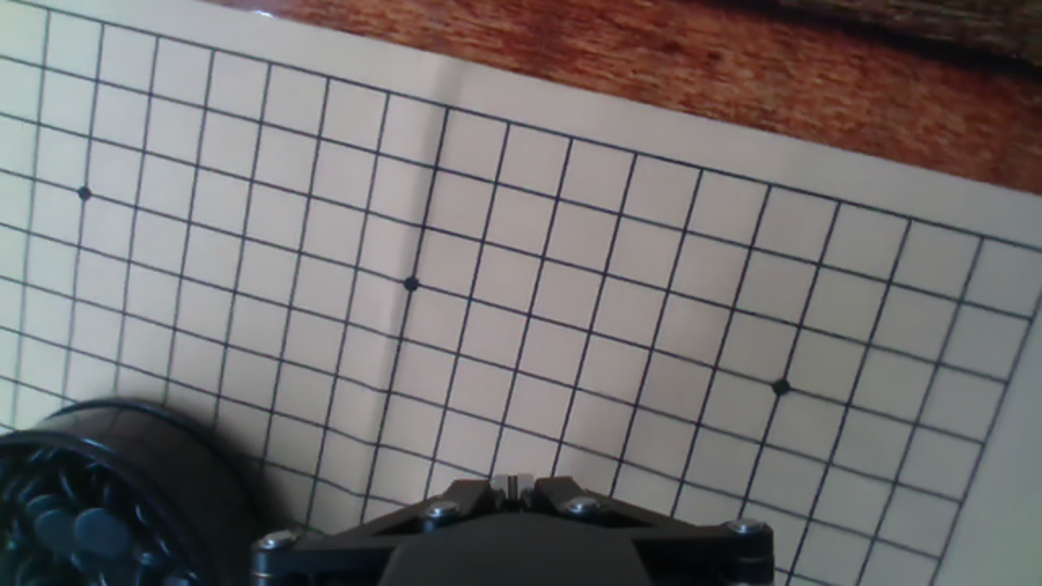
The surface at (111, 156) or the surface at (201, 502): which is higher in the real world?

surface at (201, 502)

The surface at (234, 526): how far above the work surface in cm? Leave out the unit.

3.0

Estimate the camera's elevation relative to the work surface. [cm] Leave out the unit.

26.7

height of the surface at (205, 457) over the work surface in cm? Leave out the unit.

2.0

